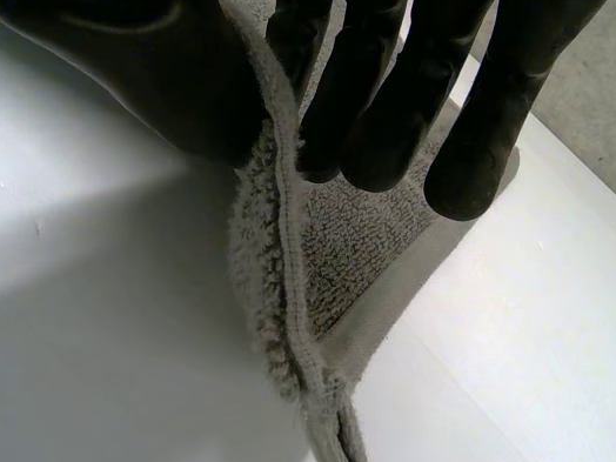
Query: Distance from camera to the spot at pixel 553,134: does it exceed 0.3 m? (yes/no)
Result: Yes
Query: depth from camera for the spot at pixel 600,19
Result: About 0.549 m
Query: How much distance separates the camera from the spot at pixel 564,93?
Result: About 0.596 m
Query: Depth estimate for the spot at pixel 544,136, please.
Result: About 0.585 m
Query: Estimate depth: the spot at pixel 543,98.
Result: About 0.610 m
